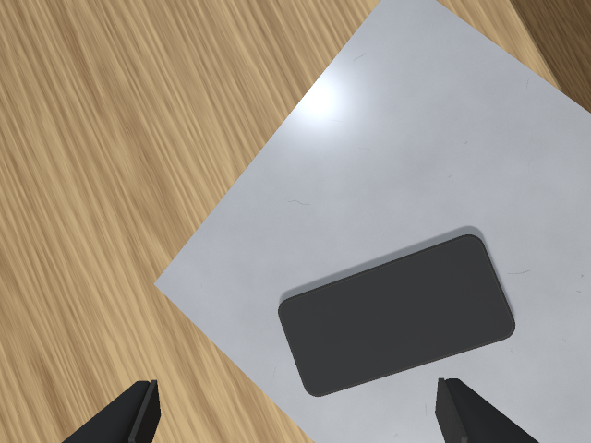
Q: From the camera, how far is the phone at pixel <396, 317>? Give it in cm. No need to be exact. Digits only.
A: 36
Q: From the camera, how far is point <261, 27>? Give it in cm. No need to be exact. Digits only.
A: 39
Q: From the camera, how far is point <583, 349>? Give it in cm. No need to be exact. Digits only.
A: 34
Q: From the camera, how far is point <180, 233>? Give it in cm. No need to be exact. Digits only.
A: 41
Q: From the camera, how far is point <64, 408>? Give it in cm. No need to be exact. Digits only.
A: 43
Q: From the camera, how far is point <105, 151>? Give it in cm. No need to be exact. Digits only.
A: 42
